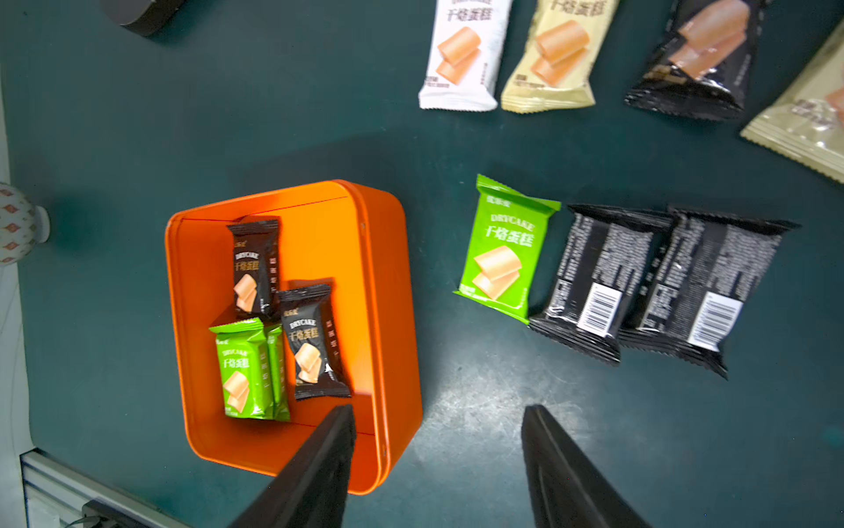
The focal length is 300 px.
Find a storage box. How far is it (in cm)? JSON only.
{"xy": [344, 233], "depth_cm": 24.9}
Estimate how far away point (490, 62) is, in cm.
19.0
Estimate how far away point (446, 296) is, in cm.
21.9
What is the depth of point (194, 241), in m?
0.259
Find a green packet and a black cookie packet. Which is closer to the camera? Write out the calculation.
Green packet: pixel (511, 217), depth ≈ 18.7 cm
Black cookie packet: pixel (704, 276), depth ≈ 15.1 cm
Comparison: 15.1 < 18.7
Answer: black cookie packet
